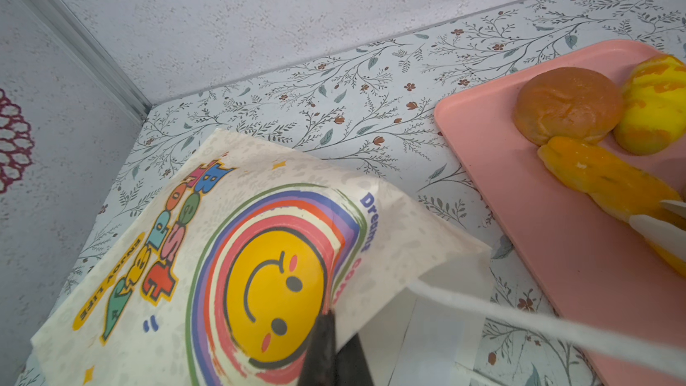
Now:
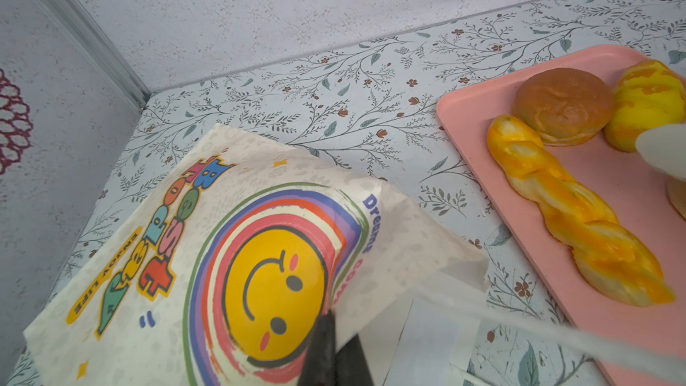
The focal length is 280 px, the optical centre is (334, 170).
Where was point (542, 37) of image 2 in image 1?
[546, 33]
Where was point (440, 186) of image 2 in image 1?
[438, 195]
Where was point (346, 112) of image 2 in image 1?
[342, 119]
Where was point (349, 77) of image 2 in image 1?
[346, 83]
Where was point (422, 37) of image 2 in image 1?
[421, 39]
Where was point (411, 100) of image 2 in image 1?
[408, 105]
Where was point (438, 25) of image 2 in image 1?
[437, 26]
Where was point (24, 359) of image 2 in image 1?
[23, 378]
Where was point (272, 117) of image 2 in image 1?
[269, 127]
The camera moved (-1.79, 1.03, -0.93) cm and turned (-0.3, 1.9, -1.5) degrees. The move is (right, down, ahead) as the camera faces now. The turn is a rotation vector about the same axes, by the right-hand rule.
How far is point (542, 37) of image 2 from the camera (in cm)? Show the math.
Same point in image 1: (546, 33)
Lens distortion: small, but non-square pixels can throw off triangulation
Depth ≈ 43.5 cm
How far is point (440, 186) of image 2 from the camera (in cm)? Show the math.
Same point in image 1: (438, 195)
Lens distortion: small
Corrected for the turn = (438, 195) rotated by (0.3, -1.9, 1.5) degrees = (427, 196)
Parallax in x = 427 - 440 = -13 px
Pixels from centre = 427 - 334 = 93 px
Depth = (focal length × move right - pixels from centre × move ahead) / parallax = (280 × (-1.79) - 93 × (-0.93)) / (-13) = (-501.2 - (-86.49)) / (-13) = -414.71 / (-13) = 31.9 cm
